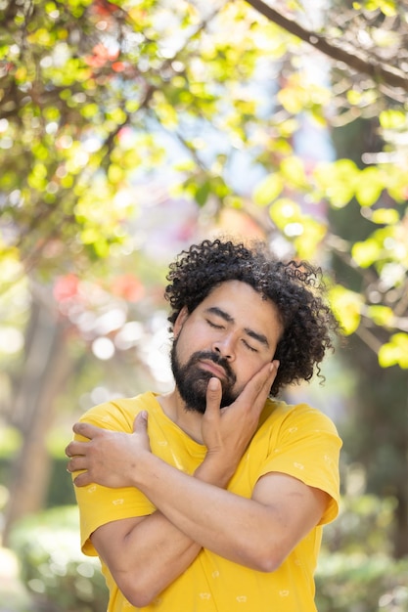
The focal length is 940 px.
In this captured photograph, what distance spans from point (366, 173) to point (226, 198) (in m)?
0.75

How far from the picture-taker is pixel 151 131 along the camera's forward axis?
488cm

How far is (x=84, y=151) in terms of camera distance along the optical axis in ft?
15.8

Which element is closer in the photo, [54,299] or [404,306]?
[404,306]

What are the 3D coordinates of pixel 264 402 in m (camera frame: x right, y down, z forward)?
(0.17, 0.27, 2.60)

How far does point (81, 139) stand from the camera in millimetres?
4887

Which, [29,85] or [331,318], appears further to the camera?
[29,85]

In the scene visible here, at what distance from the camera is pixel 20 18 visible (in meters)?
3.48

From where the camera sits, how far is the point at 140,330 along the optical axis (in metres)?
8.55

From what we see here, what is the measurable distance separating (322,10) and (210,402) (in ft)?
7.03

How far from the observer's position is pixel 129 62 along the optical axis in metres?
4.16

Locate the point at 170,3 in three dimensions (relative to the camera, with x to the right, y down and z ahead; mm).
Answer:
(-157, -1425, 4402)

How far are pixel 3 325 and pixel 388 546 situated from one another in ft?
34.4

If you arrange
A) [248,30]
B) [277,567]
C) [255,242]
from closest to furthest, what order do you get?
1. [277,567]
2. [255,242]
3. [248,30]

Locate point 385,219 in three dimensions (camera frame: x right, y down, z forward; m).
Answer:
(0.83, -0.40, 4.28)

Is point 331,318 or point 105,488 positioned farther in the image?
point 331,318

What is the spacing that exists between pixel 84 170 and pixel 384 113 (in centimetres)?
174

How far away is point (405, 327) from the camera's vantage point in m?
4.30

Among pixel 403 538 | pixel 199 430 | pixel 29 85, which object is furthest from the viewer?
pixel 403 538

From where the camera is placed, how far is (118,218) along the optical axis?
17.6ft

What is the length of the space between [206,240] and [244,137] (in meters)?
1.67

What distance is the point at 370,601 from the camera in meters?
7.08

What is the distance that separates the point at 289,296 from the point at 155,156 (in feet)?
8.90
